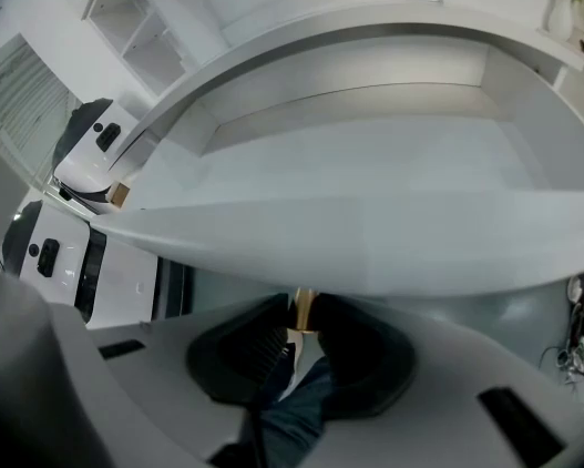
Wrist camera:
sensor-to-surface at 298,144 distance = 194 millimetres
viewer distance to the surface at 315,149 = 181 millimetres
the surface at 272,301 depth estimate = 94 millimetres
closer to viewer the surface at 308,303 vs the surface at 339,100 = the surface at 308,303
range to the surface at 171,93 = 136 millimetres
camera-to-surface at 319,129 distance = 188 millimetres
